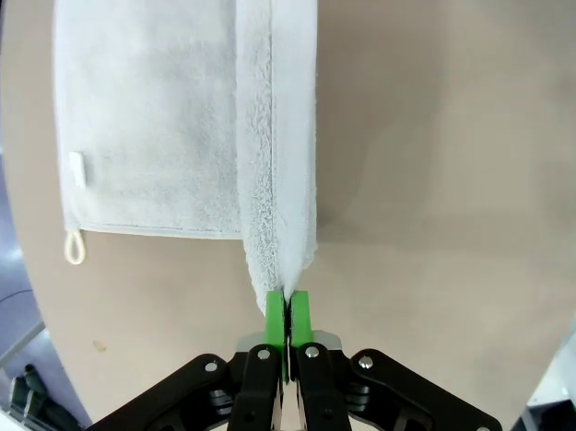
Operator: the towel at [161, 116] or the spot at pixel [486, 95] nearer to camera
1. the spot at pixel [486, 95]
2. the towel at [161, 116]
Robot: 1
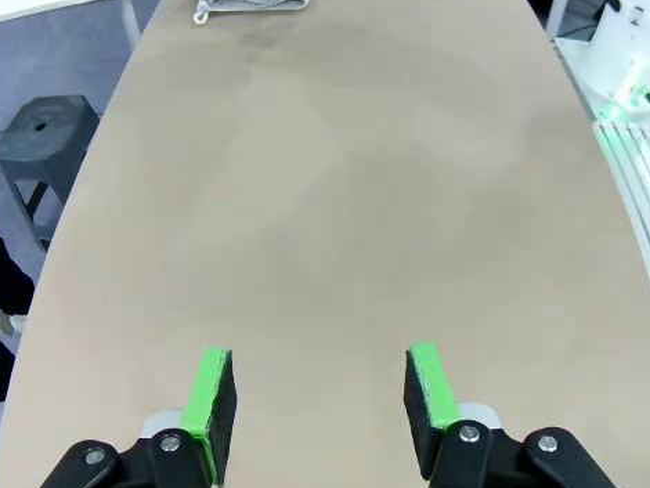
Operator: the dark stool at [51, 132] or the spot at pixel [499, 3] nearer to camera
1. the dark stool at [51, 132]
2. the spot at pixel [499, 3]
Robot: 2
